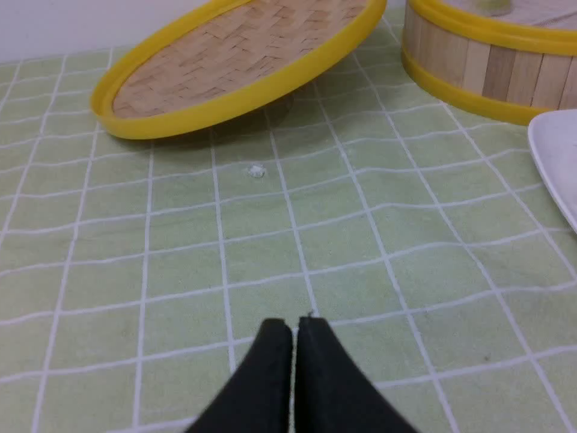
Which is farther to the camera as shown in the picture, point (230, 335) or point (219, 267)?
point (219, 267)

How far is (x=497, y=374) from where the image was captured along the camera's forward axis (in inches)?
10.22

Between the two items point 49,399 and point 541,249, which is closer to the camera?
point 49,399

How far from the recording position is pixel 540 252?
1.036 feet

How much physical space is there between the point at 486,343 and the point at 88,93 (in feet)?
1.360

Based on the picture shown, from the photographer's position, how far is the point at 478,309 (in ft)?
0.946

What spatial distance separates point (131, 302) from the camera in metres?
0.312

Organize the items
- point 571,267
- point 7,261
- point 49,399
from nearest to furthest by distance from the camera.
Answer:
point 49,399 < point 571,267 < point 7,261

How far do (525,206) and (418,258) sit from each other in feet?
0.275

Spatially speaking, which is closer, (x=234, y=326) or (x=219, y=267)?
(x=234, y=326)

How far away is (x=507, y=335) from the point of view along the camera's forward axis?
27.5 centimetres

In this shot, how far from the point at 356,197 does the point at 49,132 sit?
10.83 inches

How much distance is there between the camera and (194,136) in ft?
1.446

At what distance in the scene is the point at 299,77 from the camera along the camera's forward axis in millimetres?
360

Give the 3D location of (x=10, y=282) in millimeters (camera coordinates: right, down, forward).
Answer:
(-170, 40, 332)

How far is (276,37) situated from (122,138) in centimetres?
16.7

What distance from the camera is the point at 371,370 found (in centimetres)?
26.7

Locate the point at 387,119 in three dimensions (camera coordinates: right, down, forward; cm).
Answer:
(7.9, -7.7, 43.4)

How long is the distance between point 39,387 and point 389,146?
0.912ft

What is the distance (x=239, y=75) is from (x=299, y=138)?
9.3 centimetres

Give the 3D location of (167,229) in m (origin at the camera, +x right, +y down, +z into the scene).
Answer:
(-0.080, 0.009, 0.358)

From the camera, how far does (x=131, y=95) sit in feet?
1.592

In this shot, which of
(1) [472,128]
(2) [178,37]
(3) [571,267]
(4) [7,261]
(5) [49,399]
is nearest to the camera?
(5) [49,399]
